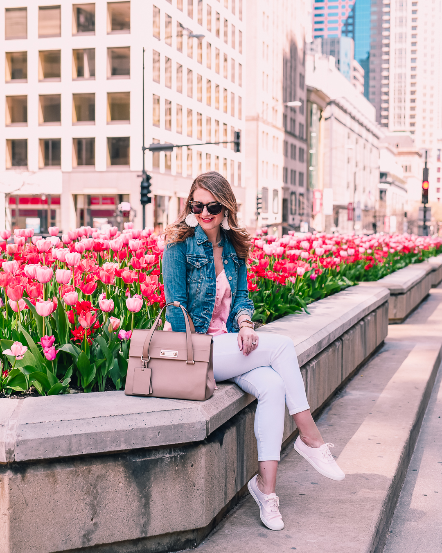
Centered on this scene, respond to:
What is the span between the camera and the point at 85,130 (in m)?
46.5

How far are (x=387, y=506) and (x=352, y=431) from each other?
1.29 m

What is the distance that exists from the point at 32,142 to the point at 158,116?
27.8 ft

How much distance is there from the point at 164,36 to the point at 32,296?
4745cm

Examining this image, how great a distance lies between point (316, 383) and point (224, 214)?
1770 mm

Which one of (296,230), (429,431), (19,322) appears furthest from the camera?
(296,230)

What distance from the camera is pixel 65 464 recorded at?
2979 millimetres

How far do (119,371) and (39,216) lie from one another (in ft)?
150

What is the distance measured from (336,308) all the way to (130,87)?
40980 mm

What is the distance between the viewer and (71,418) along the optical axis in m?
2.99

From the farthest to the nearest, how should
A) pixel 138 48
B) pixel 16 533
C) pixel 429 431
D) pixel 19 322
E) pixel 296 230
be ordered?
pixel 296 230 > pixel 138 48 > pixel 429 431 > pixel 19 322 > pixel 16 533

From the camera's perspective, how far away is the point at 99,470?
9.94 ft

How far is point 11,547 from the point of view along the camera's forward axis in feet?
9.59

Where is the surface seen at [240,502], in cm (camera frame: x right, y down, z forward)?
(11, 123, 390)

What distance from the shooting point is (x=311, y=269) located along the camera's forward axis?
26.2 ft

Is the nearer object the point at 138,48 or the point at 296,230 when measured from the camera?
the point at 138,48

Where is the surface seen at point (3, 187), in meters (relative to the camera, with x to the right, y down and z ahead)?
(-14.41, -5.87, 47.22)

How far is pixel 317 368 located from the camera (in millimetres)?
5273

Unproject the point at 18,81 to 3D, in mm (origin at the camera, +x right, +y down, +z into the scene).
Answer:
(-13434, -12945, 47312)

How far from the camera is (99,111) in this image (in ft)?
151

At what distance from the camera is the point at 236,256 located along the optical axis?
4.23 metres

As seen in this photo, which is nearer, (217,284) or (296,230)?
(217,284)

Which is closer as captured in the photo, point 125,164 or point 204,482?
point 204,482
